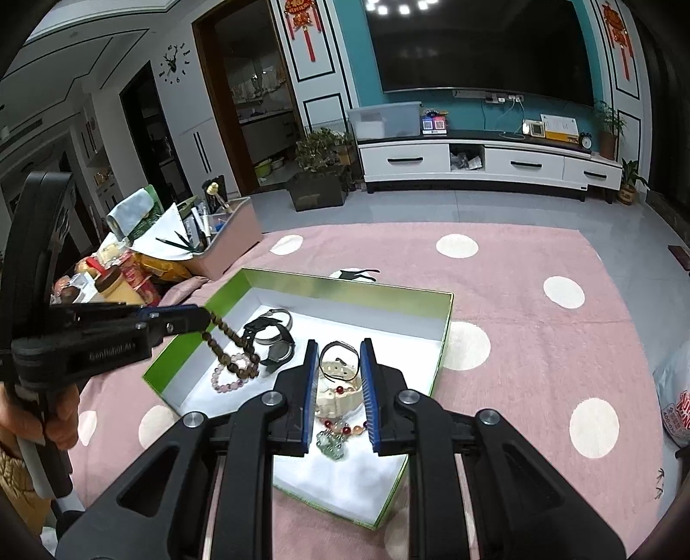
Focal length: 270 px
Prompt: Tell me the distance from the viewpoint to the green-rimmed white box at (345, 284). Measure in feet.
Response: about 0.9 feet

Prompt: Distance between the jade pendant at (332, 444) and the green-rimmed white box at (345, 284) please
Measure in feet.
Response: about 0.5 feet

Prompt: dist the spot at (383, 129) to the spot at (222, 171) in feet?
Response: about 6.0 feet

